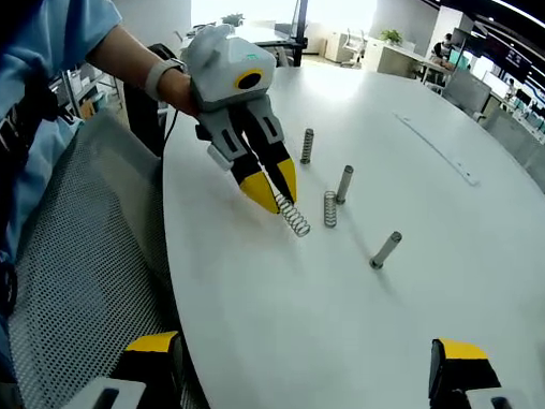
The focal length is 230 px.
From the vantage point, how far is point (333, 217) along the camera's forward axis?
0.280m

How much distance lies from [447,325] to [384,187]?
0.228 meters

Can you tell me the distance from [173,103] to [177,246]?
0.172 m

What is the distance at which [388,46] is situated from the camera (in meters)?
2.691

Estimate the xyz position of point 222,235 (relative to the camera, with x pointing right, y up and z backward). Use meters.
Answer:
(-0.060, -0.036, -0.267)

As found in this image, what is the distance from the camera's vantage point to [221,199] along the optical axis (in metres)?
0.306

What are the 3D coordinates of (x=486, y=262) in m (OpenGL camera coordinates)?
(0.338, -0.081, -0.233)

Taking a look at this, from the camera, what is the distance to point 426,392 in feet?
0.437

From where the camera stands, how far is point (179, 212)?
0.292m

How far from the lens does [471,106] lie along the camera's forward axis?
1460mm

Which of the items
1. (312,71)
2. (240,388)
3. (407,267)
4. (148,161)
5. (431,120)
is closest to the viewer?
(240,388)

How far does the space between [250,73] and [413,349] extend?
1.036 feet

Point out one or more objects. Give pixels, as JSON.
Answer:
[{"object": "mesh chair", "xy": [88, 313]}]

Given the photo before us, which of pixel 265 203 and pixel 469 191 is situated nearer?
pixel 265 203

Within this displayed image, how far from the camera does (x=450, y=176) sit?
1.205 feet

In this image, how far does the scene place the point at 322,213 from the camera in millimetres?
292

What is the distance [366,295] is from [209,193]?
24.2cm

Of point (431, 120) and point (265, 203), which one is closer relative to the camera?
point (265, 203)
